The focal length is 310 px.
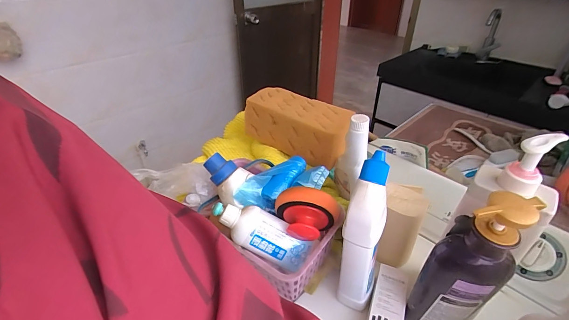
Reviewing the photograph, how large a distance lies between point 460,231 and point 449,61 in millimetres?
1716

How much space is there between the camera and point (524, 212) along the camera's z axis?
27.7 centimetres

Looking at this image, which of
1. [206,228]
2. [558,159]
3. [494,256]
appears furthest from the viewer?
[558,159]

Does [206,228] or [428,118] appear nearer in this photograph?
[206,228]

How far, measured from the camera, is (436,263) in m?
0.345

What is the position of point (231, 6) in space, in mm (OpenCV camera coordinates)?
(-323, -930, 1847)

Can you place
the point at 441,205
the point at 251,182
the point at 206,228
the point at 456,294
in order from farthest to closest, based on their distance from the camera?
the point at 441,205
the point at 251,182
the point at 456,294
the point at 206,228

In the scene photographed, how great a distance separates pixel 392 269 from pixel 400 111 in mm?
1225

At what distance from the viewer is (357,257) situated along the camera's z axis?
39.1 centimetres

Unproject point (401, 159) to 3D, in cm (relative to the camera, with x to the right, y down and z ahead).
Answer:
(25.1, -0.1, 65.5)

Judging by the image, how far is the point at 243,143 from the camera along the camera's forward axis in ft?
2.360

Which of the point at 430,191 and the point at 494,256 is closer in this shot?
the point at 494,256

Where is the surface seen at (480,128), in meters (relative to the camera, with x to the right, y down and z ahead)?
(0.650, -0.104, 1.011)

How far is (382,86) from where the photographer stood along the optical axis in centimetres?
155.0

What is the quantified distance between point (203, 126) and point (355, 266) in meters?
1.755

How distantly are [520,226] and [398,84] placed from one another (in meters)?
1.381

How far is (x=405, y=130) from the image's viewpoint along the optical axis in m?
1.032

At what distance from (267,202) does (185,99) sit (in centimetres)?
168.0

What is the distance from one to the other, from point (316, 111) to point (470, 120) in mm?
717

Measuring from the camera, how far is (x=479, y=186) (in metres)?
0.348

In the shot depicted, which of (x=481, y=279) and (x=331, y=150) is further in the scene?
(x=331, y=150)

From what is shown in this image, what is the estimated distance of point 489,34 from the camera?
5.038ft

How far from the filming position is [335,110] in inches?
24.65
